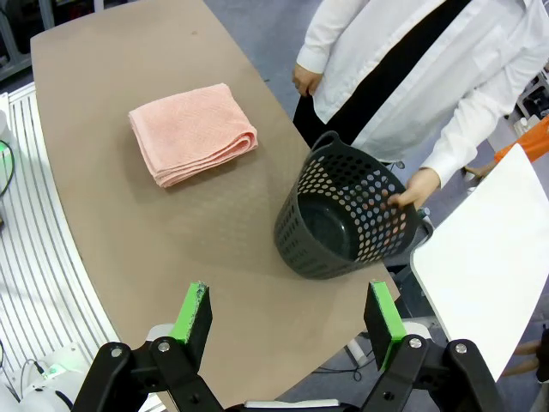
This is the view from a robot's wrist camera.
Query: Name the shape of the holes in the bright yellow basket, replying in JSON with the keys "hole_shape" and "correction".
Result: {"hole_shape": "round", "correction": "The basket is dark grey, not bright yellow."}
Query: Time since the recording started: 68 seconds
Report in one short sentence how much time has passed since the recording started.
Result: 68 seconds have passed since the recording started.
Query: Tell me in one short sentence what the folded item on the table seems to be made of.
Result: It seems to be made of soft terry cloth.
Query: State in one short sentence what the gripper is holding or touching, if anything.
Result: The gripper isn't holding or touching anything.
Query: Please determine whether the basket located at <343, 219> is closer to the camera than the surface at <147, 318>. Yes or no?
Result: No
